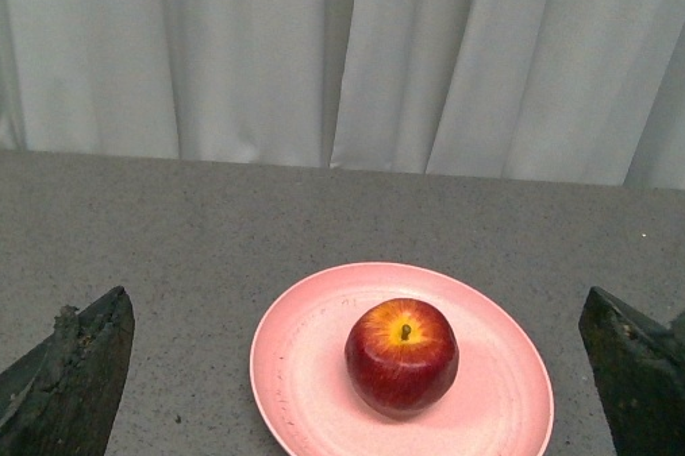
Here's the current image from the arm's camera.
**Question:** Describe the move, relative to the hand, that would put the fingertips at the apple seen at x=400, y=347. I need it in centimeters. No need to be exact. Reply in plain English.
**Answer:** Expressed in the hand's own frame, the displacement to the apple seen at x=400, y=347 is 6 cm right, 20 cm down and 19 cm forward.

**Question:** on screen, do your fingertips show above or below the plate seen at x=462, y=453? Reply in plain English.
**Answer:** In the picture, the fingertips are above the plate seen at x=462, y=453.

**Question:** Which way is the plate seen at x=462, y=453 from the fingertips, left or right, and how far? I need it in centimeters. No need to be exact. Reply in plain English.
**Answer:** For the fingers to line up with the plate seen at x=462, y=453, the hand should shift 10 cm right.

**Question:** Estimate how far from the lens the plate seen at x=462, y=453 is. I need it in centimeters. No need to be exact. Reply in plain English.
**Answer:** The z-distance from the camera to the plate seen at x=462, y=453 is 38 cm.

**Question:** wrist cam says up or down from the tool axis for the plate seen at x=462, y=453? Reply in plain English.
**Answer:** Pointing the TCP at the plate seen at x=462, y=453 means moving it in the image down.

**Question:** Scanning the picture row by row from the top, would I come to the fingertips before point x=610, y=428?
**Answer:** Yes.

